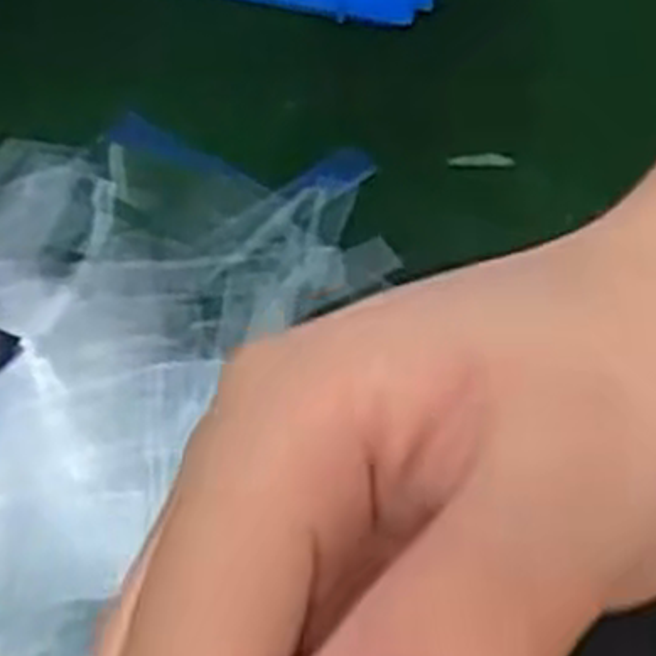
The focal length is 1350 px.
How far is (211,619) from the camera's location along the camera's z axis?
0.149 meters

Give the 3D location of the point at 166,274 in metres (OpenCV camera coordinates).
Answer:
(-0.037, -0.013, 0.310)

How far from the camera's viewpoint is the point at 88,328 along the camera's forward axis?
30.0 cm

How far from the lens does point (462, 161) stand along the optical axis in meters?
0.326

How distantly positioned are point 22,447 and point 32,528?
18mm

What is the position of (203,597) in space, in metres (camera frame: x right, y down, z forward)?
(-0.013, 0.029, 0.151)

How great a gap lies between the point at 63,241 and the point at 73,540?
0.077 meters

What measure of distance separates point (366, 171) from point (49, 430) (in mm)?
98

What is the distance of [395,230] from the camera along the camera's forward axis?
0.315 meters

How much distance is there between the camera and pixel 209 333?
30.0 centimetres

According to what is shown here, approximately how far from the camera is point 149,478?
0.914 feet

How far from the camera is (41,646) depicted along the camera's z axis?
0.259 metres

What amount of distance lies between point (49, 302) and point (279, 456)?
6.24 inches

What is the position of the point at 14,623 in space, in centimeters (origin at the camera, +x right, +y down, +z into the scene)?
(-5.8, 5.4, 26.2)

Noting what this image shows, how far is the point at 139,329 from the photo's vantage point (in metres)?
0.300

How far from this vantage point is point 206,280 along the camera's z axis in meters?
0.309
